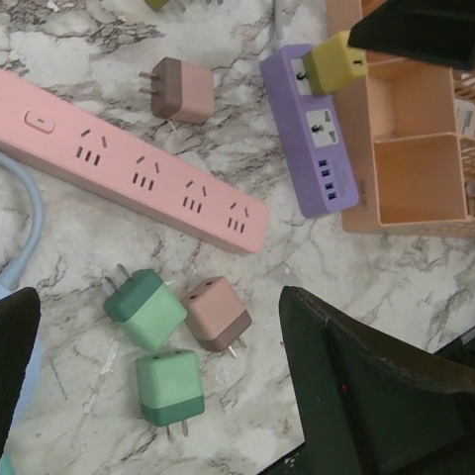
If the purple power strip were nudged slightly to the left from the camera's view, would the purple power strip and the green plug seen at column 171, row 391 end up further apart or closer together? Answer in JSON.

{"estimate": "closer together"}

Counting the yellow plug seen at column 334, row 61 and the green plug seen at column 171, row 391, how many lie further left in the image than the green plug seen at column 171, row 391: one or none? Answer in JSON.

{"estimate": "none"}

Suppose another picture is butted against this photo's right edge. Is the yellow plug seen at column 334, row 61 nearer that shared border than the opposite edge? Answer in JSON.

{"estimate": "yes"}

